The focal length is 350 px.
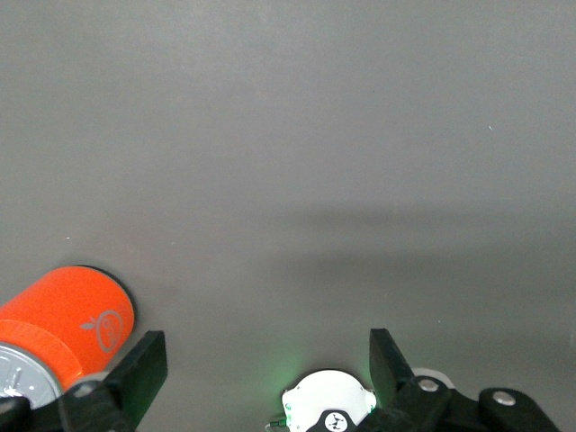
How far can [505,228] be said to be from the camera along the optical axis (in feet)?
1.928

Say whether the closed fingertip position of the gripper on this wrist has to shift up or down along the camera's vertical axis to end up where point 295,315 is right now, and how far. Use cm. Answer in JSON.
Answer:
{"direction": "down", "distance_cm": 11.4}

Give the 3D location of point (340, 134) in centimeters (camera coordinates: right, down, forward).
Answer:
(7.7, -13.3, 54.2)

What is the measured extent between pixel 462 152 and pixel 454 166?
0.078ft

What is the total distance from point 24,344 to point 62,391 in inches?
3.10

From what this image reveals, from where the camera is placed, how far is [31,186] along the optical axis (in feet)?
1.880

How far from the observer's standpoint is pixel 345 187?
1.866 ft

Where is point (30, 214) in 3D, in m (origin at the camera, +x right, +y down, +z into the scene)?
(-0.443, -0.009, 0.587)

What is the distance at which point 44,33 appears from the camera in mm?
502

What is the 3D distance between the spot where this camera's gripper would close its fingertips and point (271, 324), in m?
0.506

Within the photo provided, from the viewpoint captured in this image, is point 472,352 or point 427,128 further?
point 472,352

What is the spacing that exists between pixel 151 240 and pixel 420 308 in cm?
49.6

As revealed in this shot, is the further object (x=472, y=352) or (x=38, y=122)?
(x=472, y=352)

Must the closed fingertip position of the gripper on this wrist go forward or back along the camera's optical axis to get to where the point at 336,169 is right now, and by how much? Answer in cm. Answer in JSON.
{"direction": "forward", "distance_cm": 39.6}

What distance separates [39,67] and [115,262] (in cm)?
32.5

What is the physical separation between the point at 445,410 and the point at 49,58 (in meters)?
0.647

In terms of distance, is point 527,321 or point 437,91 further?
point 527,321

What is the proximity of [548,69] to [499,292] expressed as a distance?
37.2 cm

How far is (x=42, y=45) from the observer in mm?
507

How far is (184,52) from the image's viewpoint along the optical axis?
508 mm

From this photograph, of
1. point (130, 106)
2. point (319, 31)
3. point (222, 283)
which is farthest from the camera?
point (222, 283)

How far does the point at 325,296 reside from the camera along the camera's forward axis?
632mm

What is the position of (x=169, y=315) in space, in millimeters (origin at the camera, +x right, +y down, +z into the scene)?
(-226, 178, 647)

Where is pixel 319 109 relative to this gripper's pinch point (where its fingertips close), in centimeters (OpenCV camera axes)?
(5.3, -23.1, 36.7)

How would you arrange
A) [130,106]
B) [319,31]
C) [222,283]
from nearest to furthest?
[319,31] < [130,106] < [222,283]

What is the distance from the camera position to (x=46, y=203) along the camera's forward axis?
582 millimetres

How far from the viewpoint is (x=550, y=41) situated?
49.8 cm
